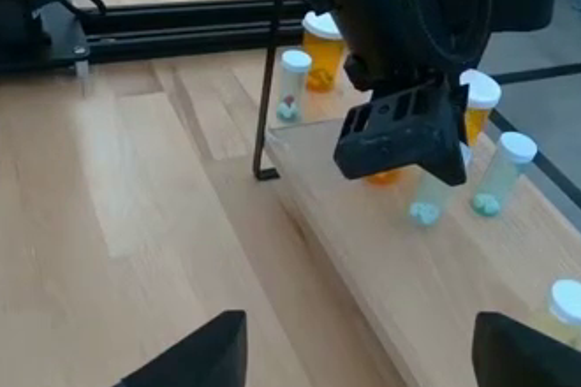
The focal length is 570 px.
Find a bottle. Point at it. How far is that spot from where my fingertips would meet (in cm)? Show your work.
Where the fingertips would meet: at (359, 339), depth ≈ 10.9 cm
Bottle: at (513, 155), depth ≈ 39.0 cm
Forward = object depth - fingertip depth = 39.0 - 10.9 = 28.1 cm
Right of the fingertips ≈ 13.3 cm
Down from the fingertips ≈ -7.8 cm
Distance = √(forward² + right² + down²) = √(28.1² + 13.3² + (-7.8)²) = 32.1 cm
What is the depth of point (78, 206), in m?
0.435
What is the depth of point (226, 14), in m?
0.639
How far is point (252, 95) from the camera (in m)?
0.569
